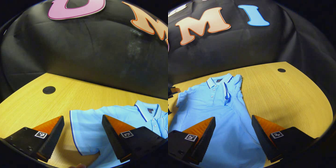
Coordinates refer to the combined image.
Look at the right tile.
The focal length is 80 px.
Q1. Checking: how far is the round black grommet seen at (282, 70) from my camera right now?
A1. ~453 millimeters.

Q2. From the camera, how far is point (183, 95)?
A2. ~311 millimeters.

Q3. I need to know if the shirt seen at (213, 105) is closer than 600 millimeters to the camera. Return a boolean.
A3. True

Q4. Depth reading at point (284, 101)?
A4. ~261 millimeters.

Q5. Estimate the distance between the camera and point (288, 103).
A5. ~253 millimeters.

